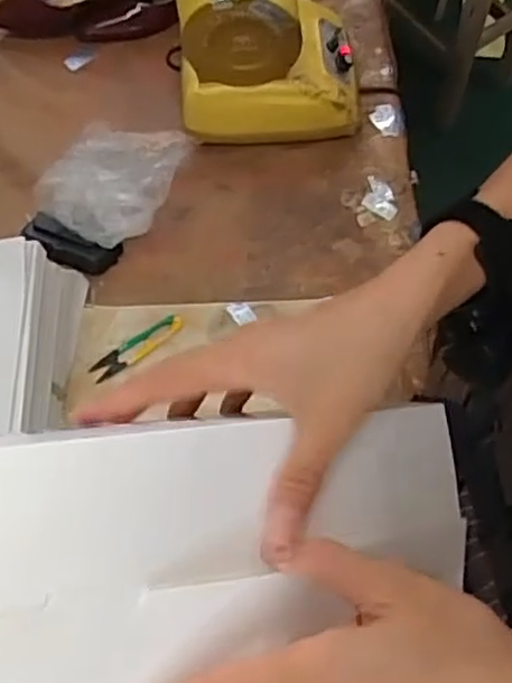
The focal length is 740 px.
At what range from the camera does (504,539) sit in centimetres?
45.2

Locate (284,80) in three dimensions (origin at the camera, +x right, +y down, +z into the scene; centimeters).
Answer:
(3.1, -29.8, 81.7)

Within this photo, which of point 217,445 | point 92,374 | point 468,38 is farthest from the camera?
point 468,38

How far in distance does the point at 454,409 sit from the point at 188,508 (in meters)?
0.278

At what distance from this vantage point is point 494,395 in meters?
0.471

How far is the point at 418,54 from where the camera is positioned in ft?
5.422

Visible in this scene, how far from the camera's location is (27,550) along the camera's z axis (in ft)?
0.907

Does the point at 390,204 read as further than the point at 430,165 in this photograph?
No

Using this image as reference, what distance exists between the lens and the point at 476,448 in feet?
1.645

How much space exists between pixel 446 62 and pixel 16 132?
3.614 feet

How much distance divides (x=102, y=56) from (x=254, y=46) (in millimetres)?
285

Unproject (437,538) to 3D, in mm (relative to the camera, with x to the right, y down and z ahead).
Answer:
(88, 94, 361)

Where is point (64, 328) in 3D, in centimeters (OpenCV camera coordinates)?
(-18.8, -1.5, 76.5)

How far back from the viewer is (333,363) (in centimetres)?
32.9

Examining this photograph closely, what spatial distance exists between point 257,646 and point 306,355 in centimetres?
11.9

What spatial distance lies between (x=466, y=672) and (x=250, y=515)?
10.2 centimetres

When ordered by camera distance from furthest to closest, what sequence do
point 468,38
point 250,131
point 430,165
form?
1. point 430,165
2. point 468,38
3. point 250,131

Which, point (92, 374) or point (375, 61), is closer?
point (92, 374)

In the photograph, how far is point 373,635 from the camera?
0.291m

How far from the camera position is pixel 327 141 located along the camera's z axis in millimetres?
881

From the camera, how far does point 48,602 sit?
0.278 meters

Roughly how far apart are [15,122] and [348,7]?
465 millimetres

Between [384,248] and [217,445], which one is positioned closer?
[217,445]
